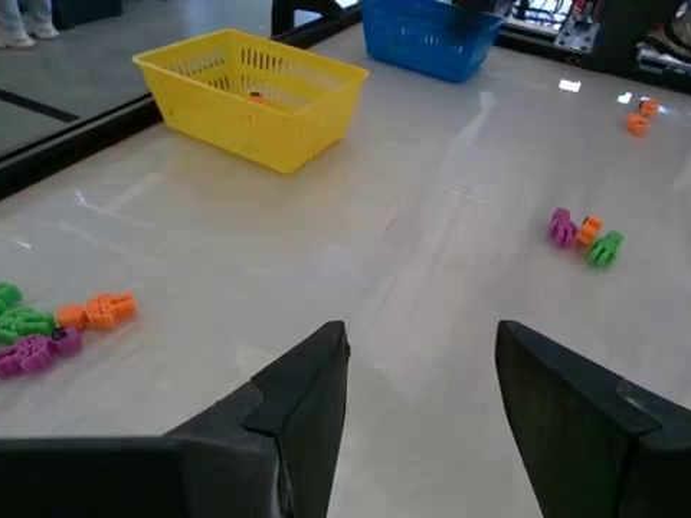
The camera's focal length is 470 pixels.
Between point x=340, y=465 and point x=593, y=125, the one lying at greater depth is point x=593, y=125.
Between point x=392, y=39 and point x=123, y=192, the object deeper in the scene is point x=392, y=39.
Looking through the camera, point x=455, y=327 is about 270 mm away.
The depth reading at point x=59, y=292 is 263 mm.
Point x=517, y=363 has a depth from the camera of 89 mm.
